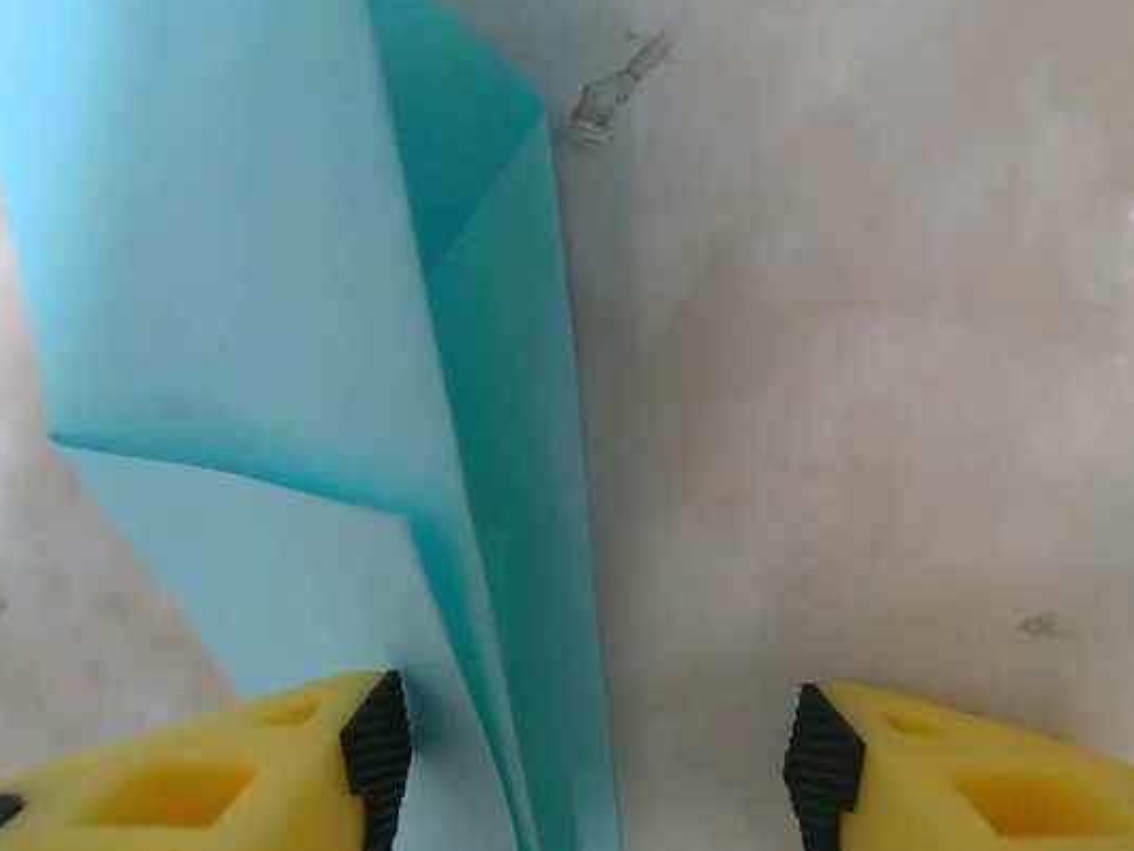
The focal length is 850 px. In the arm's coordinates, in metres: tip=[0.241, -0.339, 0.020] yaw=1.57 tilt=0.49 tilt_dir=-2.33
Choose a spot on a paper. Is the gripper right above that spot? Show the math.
Paper: pixel (254, 318)
Where the gripper would land: (632, 685)
Gap right in the image ≈ -0.049 m
Gap up in the image ≈ 0.043 m
Image right, in the arm's axes = (cos(yaw), sin(yaw)) = (cos(1.57), sin(1.57)) = (0.001, 1.000)
Image up, in the arm's axes = (-sin(yaw), cos(yaw)) = (-1.000, 0.001)
Move = gap right × image right + gap up × image up = -0.049 × (0.001, 1.000) + 0.043 × (-1.000, 0.001) = (-0.043, -0.049) m
Target = tip + move = (0.241, -0.339) + (-0.043, -0.049) = (0.198, -0.388) m
Length of the move = √((-0.043)² + (-0.049)²) = 0.065 m
Lined up (within 0.02 m)? 0.065 ≥ 0.02, so no
